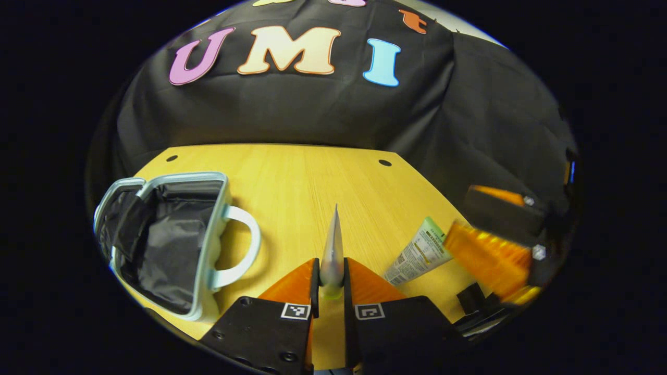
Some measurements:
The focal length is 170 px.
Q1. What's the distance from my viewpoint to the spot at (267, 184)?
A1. Approximately 15 inches.

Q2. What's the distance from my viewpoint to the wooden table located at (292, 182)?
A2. Approximately 16 inches.

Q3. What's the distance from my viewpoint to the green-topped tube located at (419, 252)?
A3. Approximately 6 inches.

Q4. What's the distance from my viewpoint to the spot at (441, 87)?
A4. Approximately 20 inches.

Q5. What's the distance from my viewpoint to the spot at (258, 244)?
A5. Approximately 7 inches.

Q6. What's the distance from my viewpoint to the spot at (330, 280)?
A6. Approximately 4 inches.

